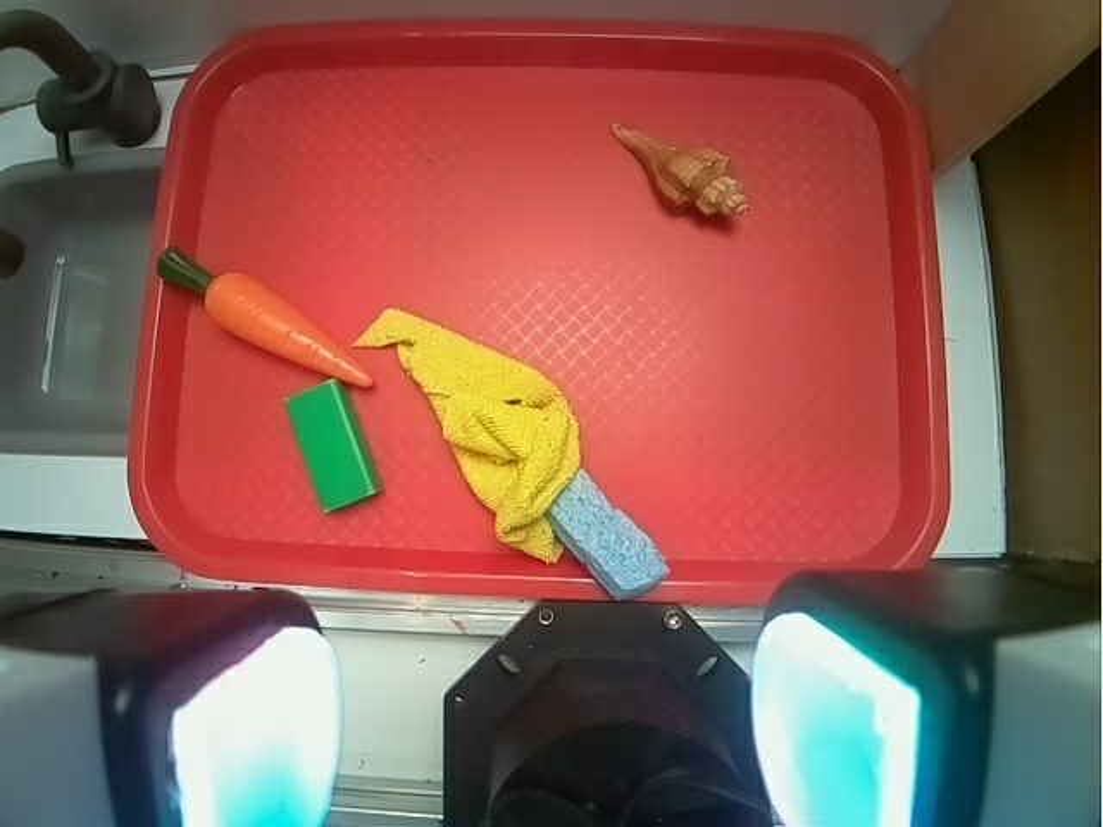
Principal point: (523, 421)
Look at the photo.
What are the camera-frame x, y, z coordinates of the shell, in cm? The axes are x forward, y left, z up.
(27.5, -7.9, 12.3)
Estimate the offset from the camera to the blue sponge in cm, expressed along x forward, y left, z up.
(24.8, -3.6, -5.1)
